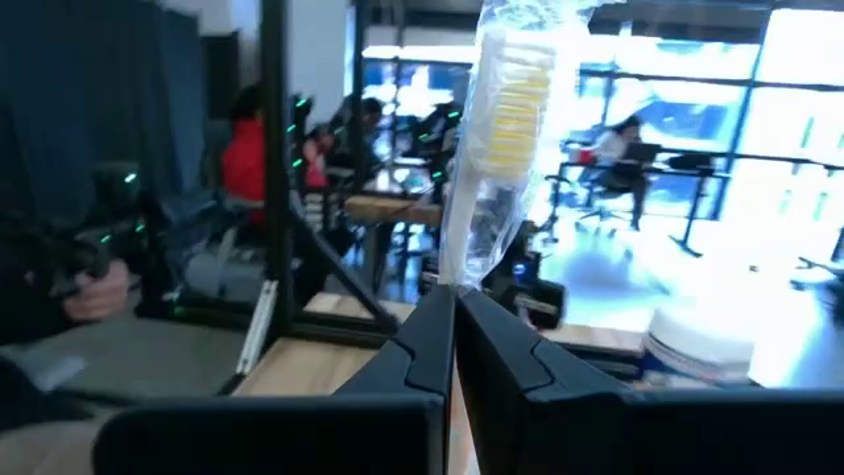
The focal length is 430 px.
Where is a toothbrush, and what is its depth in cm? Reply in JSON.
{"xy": [499, 144], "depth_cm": 10.3}
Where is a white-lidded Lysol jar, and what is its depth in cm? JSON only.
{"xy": [699, 342], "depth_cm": 43.9}
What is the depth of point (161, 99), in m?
2.959
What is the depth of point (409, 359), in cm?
6.7
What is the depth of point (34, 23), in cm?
222.5
